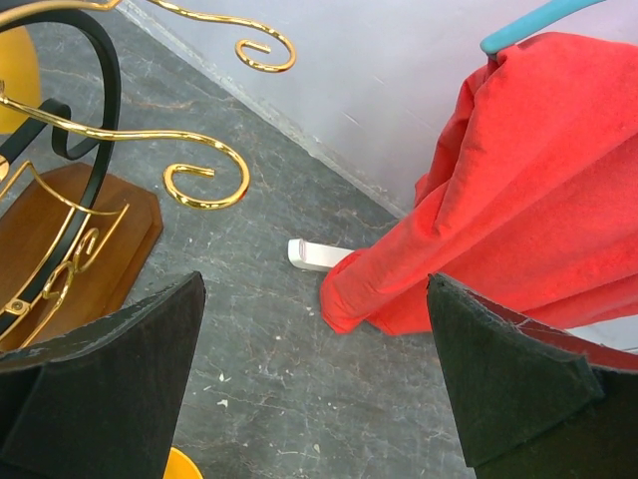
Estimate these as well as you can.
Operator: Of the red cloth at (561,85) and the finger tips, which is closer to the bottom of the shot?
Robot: the finger tips
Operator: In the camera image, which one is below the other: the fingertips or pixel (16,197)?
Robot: the fingertips
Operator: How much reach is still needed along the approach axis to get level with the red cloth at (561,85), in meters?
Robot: approximately 0.107m
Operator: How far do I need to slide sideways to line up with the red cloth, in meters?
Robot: 0.129m to the right
